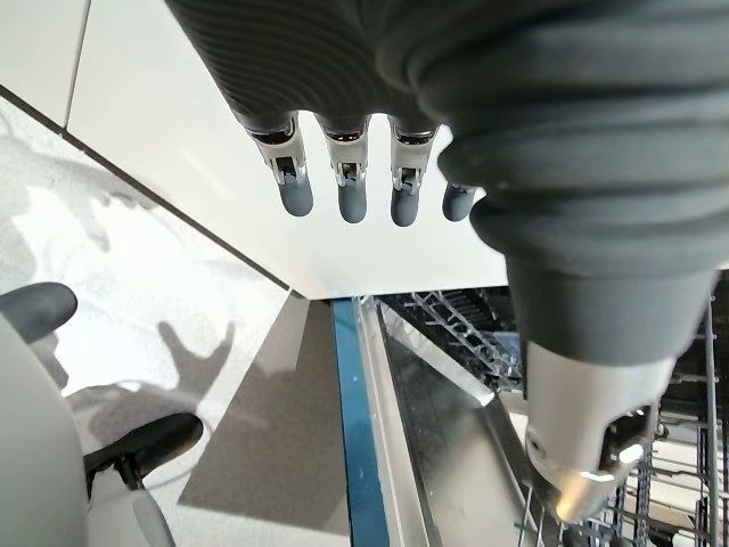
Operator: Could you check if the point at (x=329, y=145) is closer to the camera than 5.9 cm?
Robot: no
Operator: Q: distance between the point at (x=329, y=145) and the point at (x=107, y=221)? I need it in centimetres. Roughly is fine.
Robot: Somewhere around 63 cm.
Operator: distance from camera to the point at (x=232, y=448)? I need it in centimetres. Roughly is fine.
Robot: Roughly 69 cm from the viewpoint.
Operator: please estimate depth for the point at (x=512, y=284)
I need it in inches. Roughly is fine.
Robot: Roughly 3 in.
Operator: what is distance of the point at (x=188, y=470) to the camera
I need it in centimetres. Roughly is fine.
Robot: That's 63 cm.
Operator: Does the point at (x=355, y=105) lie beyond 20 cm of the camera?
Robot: no
